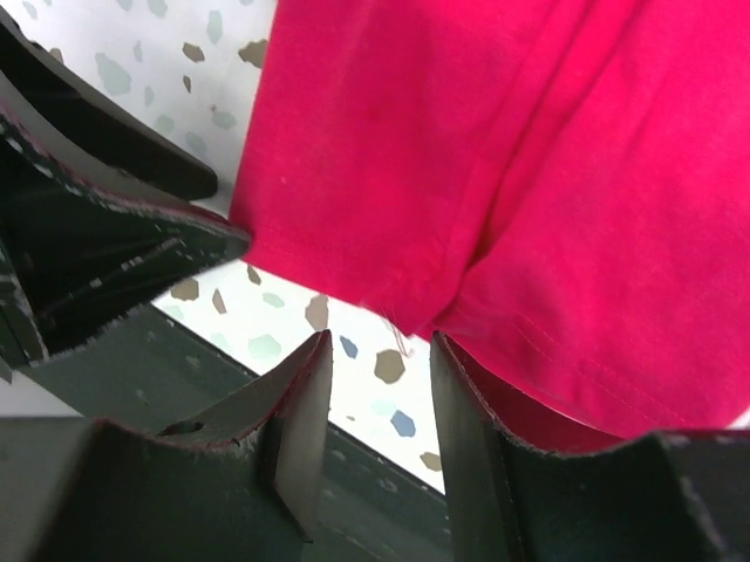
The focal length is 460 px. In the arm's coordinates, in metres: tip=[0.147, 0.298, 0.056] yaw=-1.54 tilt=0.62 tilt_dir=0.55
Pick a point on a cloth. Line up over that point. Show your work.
Cloth: pixel (513, 178)
Spot straight below the gripper: (409, 306)
Gap right in the image ≈ 0.034 m
Gap up in the image ≈ 0.050 m
Image right, in the arm's axes = (cos(yaw), sin(yaw)) = (cos(-1.54), sin(-1.54)) = (0.031, -1.000)
Image up, in the arm's axes = (-sin(yaw), cos(yaw)) = (1.000, 0.031)
Move = gap right * image right + gap up * image up = 0.034 * (0.031, -1.000) + 0.050 * (1.000, 0.031) = (0.051, -0.032) m
New position = tip + move = (0.147, 0.298) + (0.051, -0.032) = (0.198, 0.266) m
Length of the move = sqrt(0.051^2 + (-0.032)^2) = 0.060 m
Lined up already (within 0.02 m)? 0.060 >= 0.02, so no
